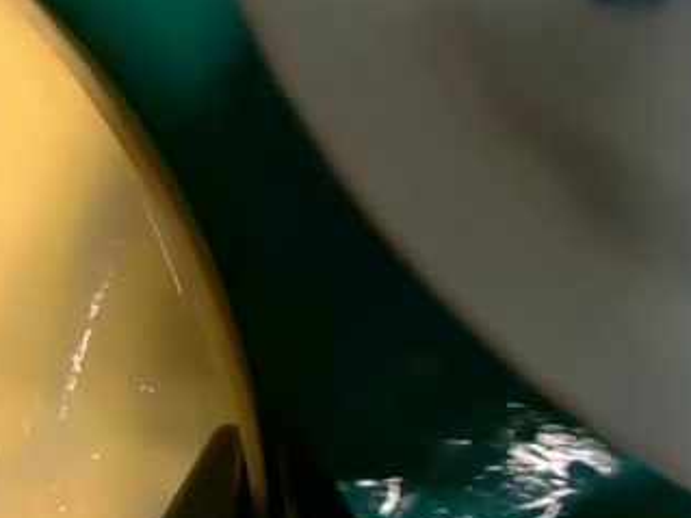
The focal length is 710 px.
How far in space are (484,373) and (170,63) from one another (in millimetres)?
57

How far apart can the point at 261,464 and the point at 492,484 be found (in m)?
0.031

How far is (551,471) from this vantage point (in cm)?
9.8

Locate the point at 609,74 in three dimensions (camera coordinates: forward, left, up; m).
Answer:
(0.078, -0.028, 0.020)

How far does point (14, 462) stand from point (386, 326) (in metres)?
0.062

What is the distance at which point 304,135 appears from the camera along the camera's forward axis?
0.286ft

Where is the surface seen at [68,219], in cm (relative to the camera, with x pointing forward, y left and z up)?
(9.3, 3.8, 0.5)

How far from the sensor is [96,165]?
0.296ft

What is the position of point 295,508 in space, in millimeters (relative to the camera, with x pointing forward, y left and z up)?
(71, 5, -25)

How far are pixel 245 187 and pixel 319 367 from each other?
1.05 inches

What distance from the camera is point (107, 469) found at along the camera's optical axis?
10.4cm

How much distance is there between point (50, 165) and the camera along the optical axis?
0.091 m

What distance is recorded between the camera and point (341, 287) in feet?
0.306

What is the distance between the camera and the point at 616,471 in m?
0.097

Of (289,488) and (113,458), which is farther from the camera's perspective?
(113,458)

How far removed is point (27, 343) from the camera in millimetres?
99

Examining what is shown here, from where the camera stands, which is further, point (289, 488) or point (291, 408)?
point (291, 408)

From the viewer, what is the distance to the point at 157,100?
88 millimetres

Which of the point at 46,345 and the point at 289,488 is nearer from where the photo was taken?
the point at 289,488

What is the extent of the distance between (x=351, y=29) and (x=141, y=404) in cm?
5.9
